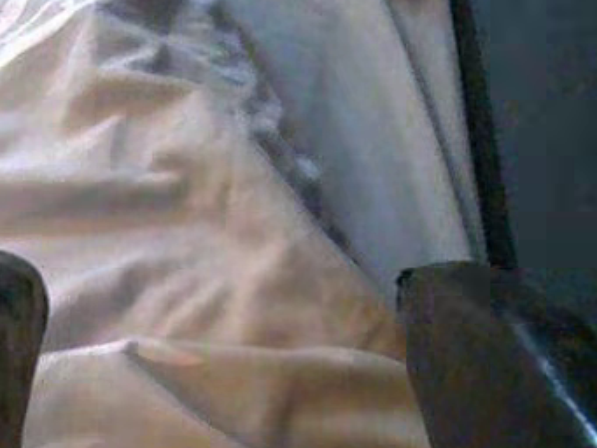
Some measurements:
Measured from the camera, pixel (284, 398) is 19 centimeters away.
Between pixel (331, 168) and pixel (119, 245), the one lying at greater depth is pixel (331, 168).
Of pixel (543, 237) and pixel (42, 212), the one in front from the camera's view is pixel (42, 212).
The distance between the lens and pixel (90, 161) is 25 centimeters.
